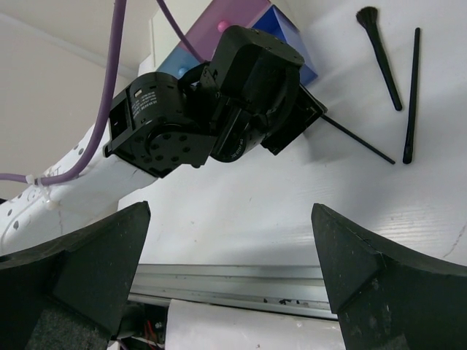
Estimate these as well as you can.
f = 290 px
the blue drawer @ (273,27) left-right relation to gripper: Right.
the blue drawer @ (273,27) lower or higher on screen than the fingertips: Higher.
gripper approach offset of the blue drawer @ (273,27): 0.432 m.
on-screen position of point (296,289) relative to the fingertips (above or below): Below.
